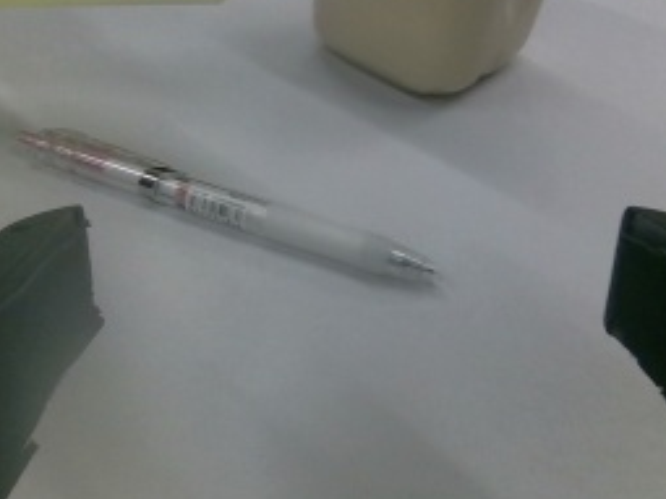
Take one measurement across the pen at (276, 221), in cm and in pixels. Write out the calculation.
Real span ≈ 14.5 cm
Edges: (20, 134), (435, 276)
Apparent span = √((435 − 20)² + (276 − 134)²) = 439 px
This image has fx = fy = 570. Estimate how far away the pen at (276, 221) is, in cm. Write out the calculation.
Distance from the camera = focal length × real span ÷ apparent span = 570 × 14.5 ÷ 439 = 18.8 cm
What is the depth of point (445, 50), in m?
0.215
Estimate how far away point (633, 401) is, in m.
0.142
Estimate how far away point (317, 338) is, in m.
0.151
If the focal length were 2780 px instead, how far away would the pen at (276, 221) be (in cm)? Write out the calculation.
Distance from the camera = focal length × real span ÷ apparent span = 2780 × 14.5 ÷ 439 = 91.8 cm
